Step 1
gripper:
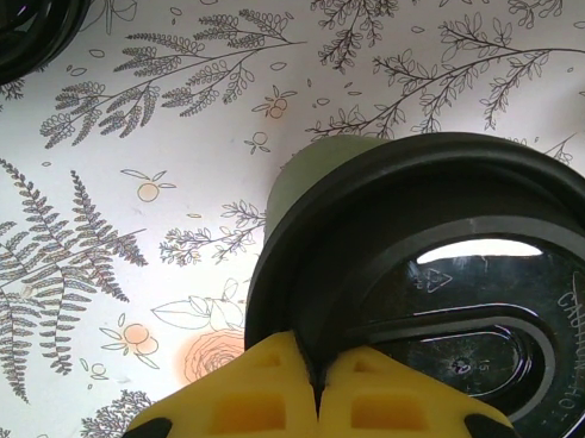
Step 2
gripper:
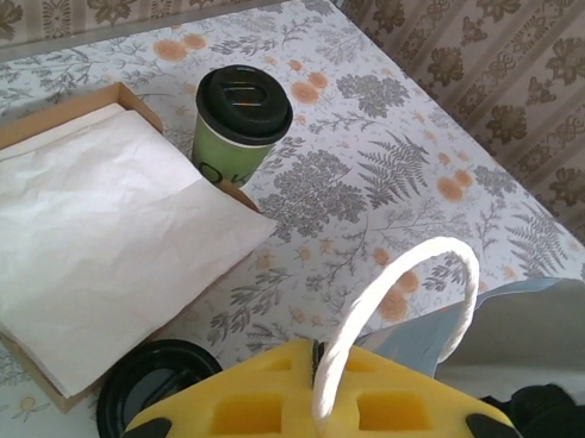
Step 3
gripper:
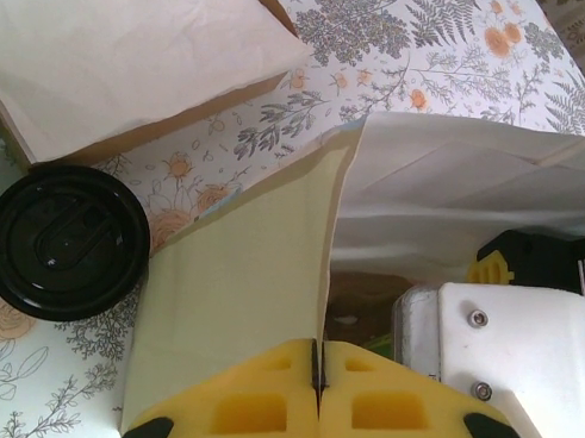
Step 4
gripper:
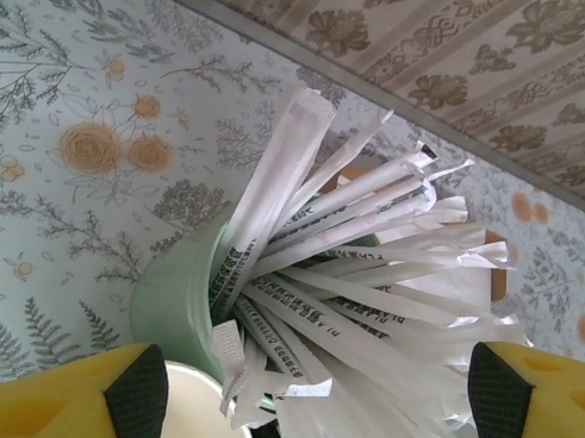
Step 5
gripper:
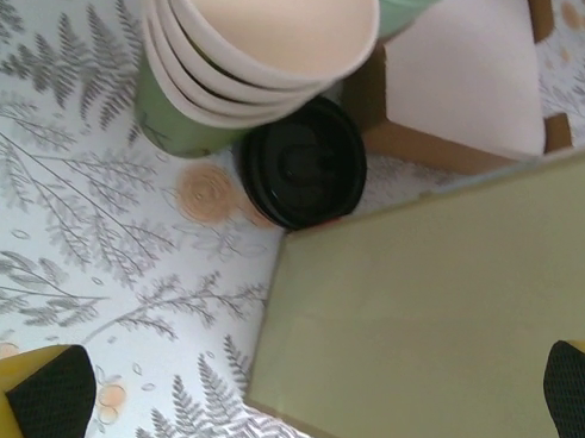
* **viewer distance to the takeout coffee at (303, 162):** 31.6 cm
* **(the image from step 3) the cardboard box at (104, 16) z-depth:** 30.5 cm
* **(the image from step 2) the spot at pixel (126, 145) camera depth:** 43.3 cm
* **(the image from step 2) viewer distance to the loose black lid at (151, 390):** 35.3 cm
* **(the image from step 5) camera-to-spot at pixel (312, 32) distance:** 19.1 cm
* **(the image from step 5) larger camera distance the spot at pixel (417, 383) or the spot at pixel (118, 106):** The spot at pixel (118, 106)
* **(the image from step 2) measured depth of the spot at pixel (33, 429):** 33.5 cm
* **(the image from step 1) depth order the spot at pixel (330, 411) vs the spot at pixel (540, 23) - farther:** The spot at pixel (540, 23)
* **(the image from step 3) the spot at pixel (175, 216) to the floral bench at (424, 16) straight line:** 36.8 cm
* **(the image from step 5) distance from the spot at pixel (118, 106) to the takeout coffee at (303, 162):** 12.3 cm
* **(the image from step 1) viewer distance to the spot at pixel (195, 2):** 17.8 cm
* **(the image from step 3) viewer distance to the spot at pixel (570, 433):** 12.7 cm
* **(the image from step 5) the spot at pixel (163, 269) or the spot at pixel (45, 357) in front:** The spot at pixel (45, 357)
